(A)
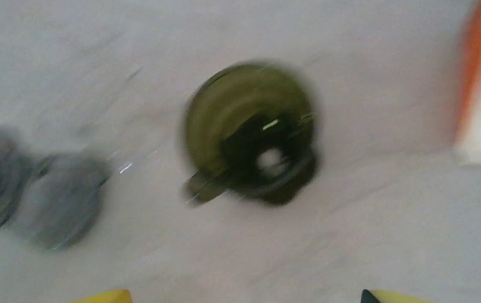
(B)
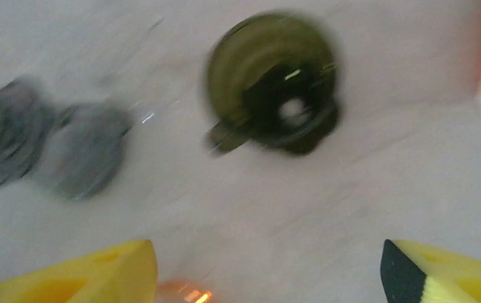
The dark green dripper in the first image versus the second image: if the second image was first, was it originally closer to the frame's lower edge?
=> no
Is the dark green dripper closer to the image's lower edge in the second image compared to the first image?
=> no
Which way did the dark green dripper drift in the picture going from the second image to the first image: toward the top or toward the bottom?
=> toward the bottom
